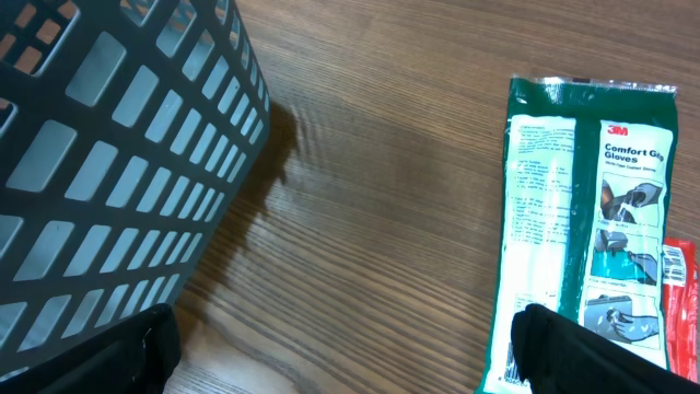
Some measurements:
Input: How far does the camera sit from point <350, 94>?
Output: 35 cm
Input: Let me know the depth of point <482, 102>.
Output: 33 cm
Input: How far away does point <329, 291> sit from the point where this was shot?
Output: 31 cm
